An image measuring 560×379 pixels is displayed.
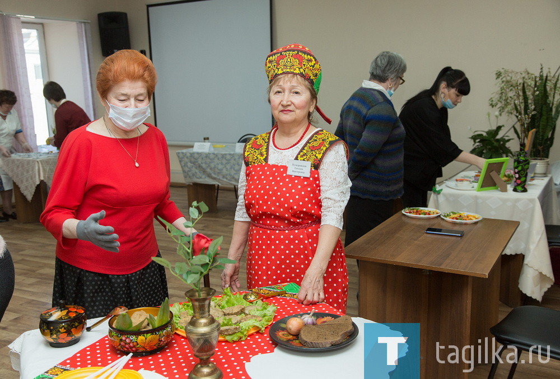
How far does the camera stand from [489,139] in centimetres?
385

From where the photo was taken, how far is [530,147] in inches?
151

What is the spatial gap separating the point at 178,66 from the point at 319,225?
6579 mm

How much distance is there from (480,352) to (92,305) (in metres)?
2.02

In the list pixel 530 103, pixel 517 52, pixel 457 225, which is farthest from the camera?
pixel 517 52

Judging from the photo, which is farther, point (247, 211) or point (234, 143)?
point (234, 143)

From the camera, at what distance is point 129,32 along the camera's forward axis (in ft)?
26.2

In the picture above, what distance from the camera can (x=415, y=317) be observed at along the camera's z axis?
7.45ft

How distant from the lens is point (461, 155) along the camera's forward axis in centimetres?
338

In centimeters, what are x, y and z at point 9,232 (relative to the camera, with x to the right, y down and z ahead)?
(-307, 49, 541)

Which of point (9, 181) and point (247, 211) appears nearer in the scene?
point (247, 211)

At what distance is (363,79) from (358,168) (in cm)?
371

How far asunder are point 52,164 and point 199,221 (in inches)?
71.6

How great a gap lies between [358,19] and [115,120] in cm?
532

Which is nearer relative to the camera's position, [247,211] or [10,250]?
[247,211]

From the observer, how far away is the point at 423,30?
19.2 ft

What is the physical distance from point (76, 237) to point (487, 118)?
17.5 feet

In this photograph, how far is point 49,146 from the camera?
7.34 m

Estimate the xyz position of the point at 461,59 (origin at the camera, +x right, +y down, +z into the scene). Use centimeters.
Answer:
(217, -155, 570)

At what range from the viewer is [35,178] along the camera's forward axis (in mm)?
5492

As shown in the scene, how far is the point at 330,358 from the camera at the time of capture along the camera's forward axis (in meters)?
1.13

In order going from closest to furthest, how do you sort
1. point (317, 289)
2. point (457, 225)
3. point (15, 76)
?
point (317, 289)
point (457, 225)
point (15, 76)

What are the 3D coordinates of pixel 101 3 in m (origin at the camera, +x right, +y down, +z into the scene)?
(-3.00, -3.13, 8.04)
